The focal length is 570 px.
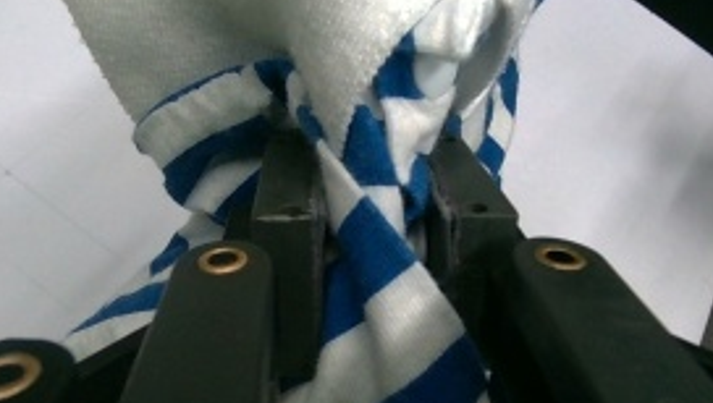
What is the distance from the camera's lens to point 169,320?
0.065m

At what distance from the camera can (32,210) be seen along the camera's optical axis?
25.3 cm

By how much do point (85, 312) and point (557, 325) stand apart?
0.227 metres

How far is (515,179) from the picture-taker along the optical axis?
344 mm

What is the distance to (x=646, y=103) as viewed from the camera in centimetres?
41.0

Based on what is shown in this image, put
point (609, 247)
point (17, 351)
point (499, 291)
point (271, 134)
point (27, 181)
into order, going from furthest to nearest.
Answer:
1. point (609, 247)
2. point (27, 181)
3. point (271, 134)
4. point (499, 291)
5. point (17, 351)

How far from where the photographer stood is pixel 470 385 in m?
0.083

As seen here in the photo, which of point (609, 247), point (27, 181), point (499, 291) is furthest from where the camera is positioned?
point (609, 247)

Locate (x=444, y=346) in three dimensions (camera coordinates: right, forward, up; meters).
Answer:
(0.012, 0.081, -0.021)

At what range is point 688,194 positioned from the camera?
38.3 cm

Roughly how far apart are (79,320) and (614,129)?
0.342 meters

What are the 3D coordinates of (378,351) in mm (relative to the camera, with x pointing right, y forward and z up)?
(3, 81, -21)

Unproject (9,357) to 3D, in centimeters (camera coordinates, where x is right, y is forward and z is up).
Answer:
(-3.9, 6.1, -1.7)

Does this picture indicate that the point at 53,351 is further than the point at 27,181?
No

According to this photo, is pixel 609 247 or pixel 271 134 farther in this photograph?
pixel 609 247

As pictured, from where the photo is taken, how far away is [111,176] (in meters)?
0.271

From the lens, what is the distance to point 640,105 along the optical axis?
40.7 cm

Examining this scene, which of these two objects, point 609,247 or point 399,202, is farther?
point 609,247

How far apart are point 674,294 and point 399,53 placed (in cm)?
32.1

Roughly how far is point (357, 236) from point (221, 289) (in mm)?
24

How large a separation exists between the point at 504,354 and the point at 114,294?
21.2 centimetres

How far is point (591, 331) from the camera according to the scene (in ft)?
0.216
